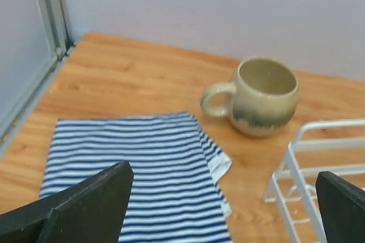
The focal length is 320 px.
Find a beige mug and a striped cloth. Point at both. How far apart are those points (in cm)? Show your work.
Beige mug: at (262, 96), depth ≈ 39.6 cm
Striped cloth: at (154, 206), depth ≈ 35.7 cm
Difference in the image plane ≈ 17.8 cm
Depth difference = 39.6 - 35.7 = 3.9 cm
Straight-line distance = √(difference in the image plane² + depth difference²) = √(17.8² + 3.9²) = 18.2 cm
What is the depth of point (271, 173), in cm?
43.0
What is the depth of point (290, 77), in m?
0.439
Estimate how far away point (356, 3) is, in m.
0.511
